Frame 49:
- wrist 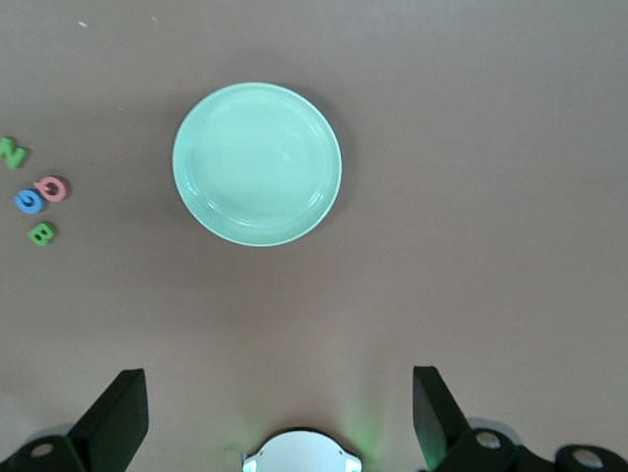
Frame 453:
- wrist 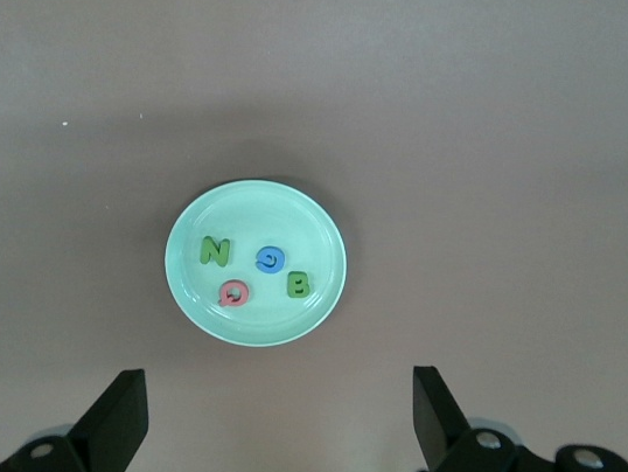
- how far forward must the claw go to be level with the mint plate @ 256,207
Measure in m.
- approx. 0.338 m
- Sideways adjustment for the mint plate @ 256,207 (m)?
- 0.044 m to the left
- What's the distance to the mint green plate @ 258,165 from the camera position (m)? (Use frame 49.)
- approx. 0.551 m
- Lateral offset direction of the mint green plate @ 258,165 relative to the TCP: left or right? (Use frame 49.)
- left
